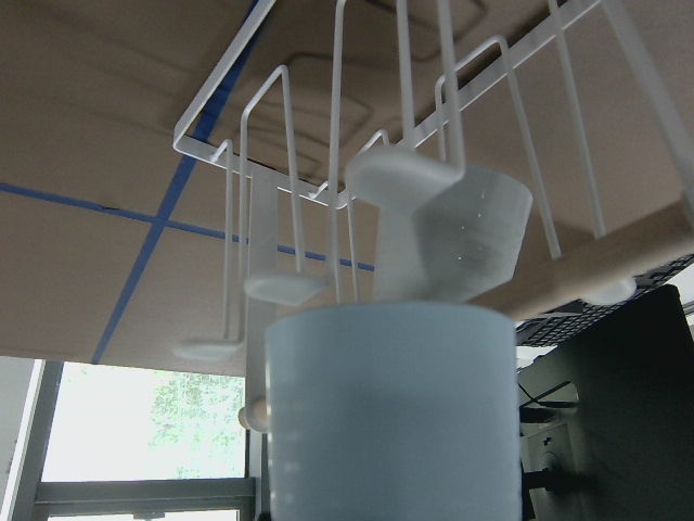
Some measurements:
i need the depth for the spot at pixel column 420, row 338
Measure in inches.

4 in

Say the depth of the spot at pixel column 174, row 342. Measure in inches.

25 in

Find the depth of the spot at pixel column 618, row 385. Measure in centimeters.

55 cm

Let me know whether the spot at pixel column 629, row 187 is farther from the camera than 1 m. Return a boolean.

False

